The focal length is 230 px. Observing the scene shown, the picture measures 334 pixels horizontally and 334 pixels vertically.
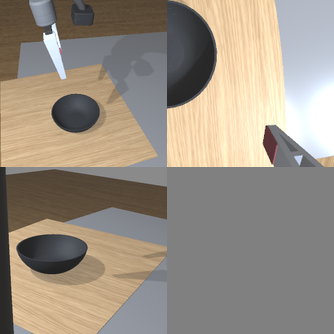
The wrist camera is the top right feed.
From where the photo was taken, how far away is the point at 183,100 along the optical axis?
298 mm

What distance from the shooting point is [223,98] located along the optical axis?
35.7 centimetres

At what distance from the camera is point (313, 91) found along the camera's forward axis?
1.305ft

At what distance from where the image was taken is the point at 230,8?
0.337m
